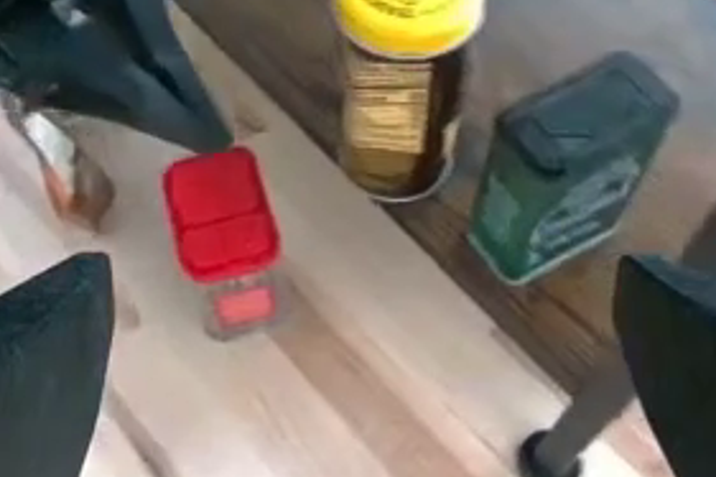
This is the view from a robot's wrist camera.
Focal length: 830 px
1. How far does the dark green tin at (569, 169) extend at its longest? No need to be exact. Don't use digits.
ten centimetres
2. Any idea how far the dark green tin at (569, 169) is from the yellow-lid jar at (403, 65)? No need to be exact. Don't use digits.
six centimetres
